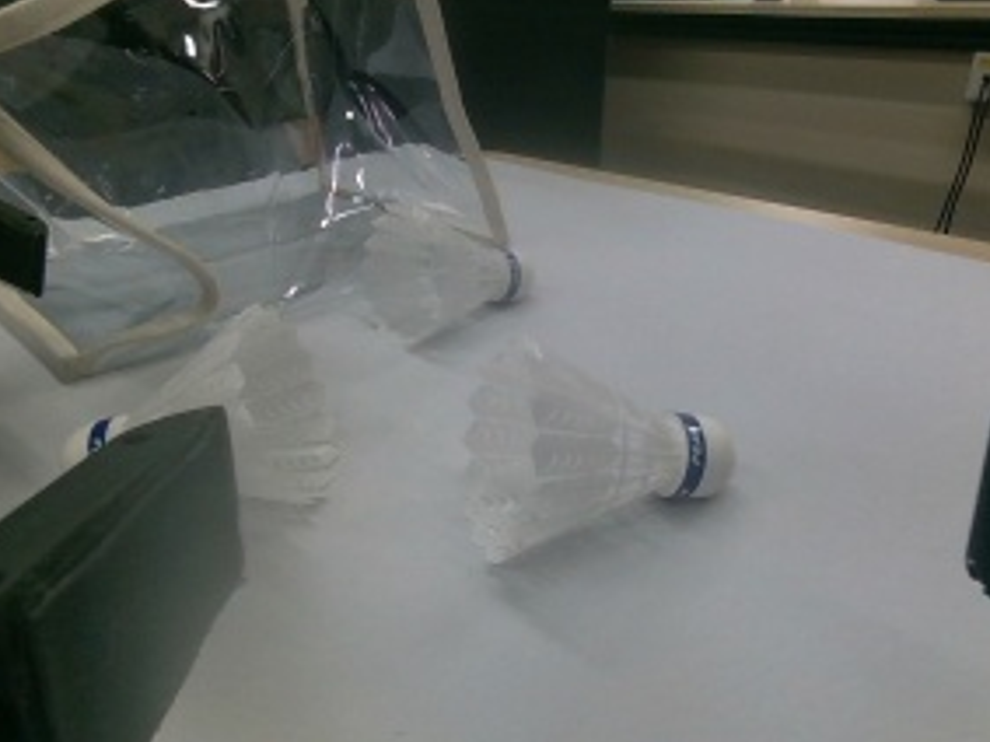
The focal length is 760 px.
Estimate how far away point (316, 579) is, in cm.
21.2
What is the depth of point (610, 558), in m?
0.22
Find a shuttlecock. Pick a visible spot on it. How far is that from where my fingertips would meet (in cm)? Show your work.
Where the fingertips would meet: at (594, 425), depth ≈ 11.2 cm
Shuttlecock: at (575, 453), depth ≈ 19.6 cm
Forward = object depth − fingertip depth = 19.6 − 11.2 = 8.4 cm
Right of the fingertips ≈ 0.2 cm
Down from the fingertips ≈ 1.2 cm
Straight-line distance = √(forward² + right² + down²) = √(8.4² + 0.2² + 1.2²) = 8.5 cm
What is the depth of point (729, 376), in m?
0.31
